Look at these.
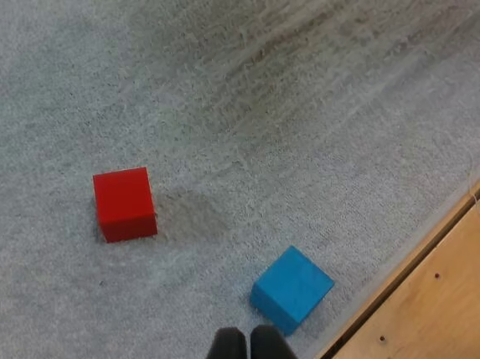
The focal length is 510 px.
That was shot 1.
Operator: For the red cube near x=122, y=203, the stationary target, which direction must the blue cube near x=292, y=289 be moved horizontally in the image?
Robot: left
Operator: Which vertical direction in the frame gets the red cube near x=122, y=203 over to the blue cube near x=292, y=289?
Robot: down
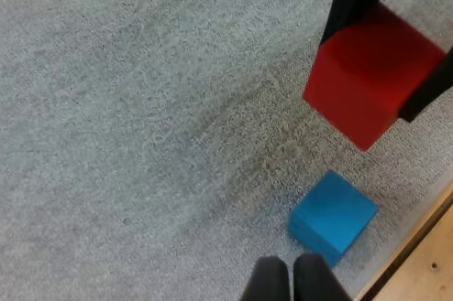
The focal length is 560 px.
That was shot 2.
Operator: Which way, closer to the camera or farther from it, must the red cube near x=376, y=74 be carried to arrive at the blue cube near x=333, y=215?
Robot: farther
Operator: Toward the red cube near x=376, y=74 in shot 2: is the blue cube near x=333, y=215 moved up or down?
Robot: up
